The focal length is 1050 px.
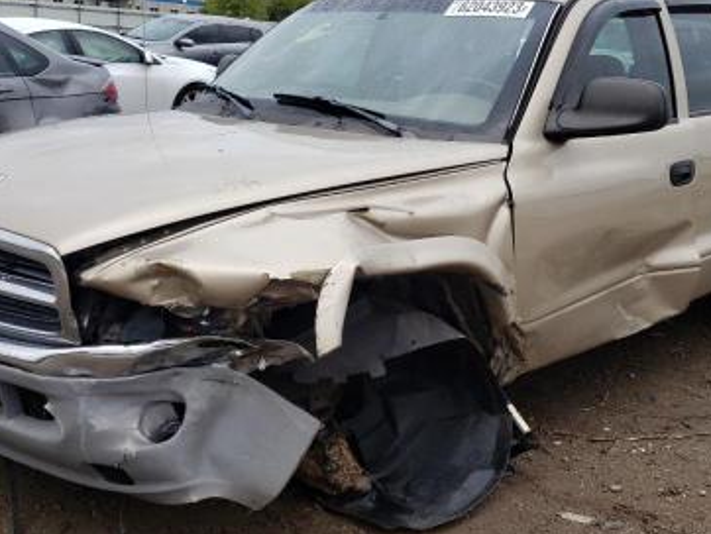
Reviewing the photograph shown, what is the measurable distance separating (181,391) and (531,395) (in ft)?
7.28

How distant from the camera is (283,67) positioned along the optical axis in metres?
4.21

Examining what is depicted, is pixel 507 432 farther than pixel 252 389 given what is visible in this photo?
Yes

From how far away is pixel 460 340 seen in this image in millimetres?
3219

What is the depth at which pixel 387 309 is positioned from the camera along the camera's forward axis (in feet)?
10.2

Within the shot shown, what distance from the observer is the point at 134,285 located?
2.54m

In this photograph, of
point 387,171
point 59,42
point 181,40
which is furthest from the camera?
point 181,40

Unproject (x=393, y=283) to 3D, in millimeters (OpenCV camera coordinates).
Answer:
(117, 50, 3200)

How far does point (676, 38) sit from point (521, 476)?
1.99 metres

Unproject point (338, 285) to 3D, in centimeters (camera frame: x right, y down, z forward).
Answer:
(-4, 5, 263)

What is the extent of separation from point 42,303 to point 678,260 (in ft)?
8.52

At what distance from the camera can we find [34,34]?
1091cm

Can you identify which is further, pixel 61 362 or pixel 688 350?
pixel 688 350

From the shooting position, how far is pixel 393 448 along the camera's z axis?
129 inches

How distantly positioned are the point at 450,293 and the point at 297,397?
65cm

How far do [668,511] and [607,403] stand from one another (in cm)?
96

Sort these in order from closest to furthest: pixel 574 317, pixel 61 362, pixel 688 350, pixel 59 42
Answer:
pixel 61 362
pixel 574 317
pixel 688 350
pixel 59 42

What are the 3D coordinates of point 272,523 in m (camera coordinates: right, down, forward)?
(-0.26, 0.79, 3.27)

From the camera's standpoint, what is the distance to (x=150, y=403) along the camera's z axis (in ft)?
8.60

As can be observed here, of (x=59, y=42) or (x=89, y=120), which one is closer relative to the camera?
(x=89, y=120)

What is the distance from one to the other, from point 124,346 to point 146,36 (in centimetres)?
1749

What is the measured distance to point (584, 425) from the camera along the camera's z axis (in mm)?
4229

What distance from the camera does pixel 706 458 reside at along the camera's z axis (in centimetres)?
401
